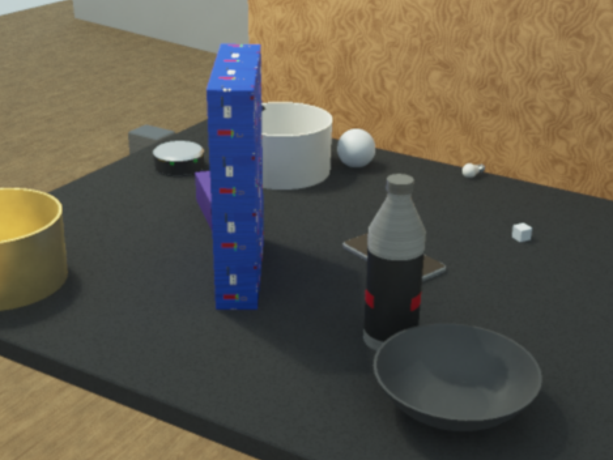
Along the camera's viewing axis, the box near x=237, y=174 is 1.081 m out.
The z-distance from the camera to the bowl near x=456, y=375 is 1.026 m.
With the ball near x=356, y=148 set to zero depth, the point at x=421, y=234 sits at -0.533 m.
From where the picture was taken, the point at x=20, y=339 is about 1.100 m away.
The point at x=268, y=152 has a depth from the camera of 1.479 m.
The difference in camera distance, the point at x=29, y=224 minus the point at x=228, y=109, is 0.236 m.
